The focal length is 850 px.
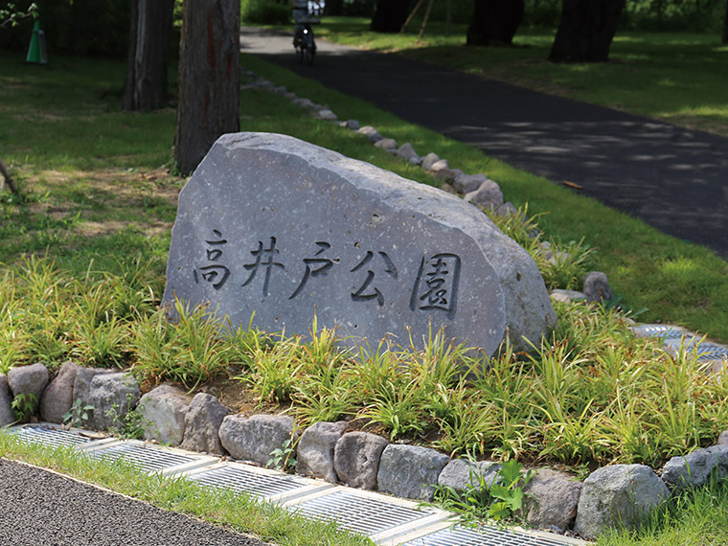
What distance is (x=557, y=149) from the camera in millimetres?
11029

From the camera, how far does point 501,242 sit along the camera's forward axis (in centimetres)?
442

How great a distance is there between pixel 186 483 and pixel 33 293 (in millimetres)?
2316

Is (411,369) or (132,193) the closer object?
(411,369)

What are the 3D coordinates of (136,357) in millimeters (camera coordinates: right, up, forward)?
(-1301, -485, 4815)

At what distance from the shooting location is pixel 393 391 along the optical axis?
397 centimetres

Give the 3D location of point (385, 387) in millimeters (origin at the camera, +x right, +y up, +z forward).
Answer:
(102, -546, 4039)

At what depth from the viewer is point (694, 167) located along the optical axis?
999cm

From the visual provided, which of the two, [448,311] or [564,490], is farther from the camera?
[448,311]

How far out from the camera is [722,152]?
35.5 feet

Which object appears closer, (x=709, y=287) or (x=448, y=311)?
(x=448, y=311)

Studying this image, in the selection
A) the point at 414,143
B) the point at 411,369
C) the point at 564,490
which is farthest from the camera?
the point at 414,143

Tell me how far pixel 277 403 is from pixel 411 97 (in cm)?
1210

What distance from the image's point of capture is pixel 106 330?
190 inches

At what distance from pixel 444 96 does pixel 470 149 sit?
5791mm

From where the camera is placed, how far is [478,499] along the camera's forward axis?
11.7 ft

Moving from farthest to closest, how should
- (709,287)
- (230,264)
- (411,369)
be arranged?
1. (709,287)
2. (230,264)
3. (411,369)

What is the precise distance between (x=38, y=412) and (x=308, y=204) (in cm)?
188

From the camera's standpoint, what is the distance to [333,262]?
4.75 m

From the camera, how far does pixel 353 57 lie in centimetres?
2312

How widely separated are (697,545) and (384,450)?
130cm

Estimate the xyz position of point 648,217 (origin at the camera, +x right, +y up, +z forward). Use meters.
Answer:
(2.62, 0.51, 7.86)

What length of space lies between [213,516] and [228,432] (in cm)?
74
